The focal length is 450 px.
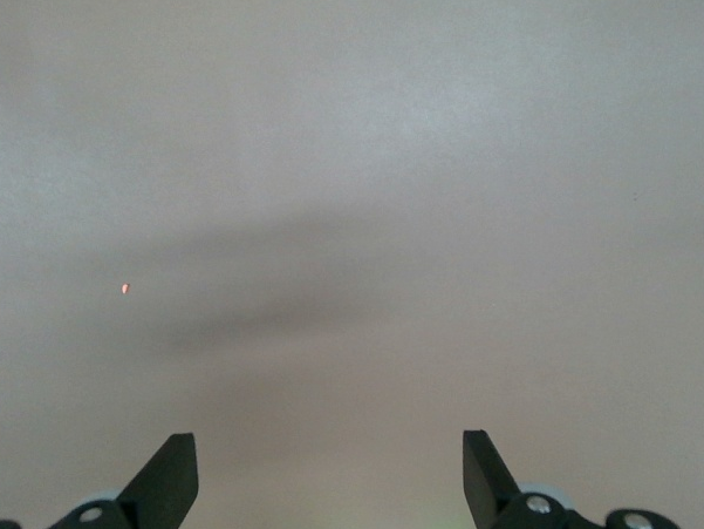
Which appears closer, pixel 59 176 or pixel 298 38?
pixel 298 38

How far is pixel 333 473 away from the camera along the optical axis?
0.647 meters

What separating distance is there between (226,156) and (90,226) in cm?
19.6

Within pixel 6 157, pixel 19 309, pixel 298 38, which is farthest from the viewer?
pixel 19 309

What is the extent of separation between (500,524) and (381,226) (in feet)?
1.562

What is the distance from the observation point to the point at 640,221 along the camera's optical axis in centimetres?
55.6

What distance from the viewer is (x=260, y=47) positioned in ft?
1.700

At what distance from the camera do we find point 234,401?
0.622 metres

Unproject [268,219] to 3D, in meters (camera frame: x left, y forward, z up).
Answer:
(0.103, 0.565, 0.055)

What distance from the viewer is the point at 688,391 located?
60.9cm

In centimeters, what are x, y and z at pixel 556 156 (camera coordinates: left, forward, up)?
(-24.7, 54.1, 13.0)

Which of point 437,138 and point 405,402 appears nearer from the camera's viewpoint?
point 437,138

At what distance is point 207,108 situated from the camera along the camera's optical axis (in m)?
0.535

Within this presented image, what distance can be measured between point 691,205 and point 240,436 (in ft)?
2.178

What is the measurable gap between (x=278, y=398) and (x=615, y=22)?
61.6cm

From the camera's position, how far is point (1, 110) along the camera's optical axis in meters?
0.539

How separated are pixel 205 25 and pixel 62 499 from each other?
685mm

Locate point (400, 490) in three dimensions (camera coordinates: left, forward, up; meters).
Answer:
(-0.070, 0.652, -0.331)

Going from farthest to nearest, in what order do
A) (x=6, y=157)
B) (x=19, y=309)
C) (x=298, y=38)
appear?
(x=19, y=309) → (x=6, y=157) → (x=298, y=38)

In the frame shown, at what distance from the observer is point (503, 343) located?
1.959ft

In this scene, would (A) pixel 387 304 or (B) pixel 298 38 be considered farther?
(A) pixel 387 304

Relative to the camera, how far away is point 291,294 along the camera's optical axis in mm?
587

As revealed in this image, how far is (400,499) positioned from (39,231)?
609 mm
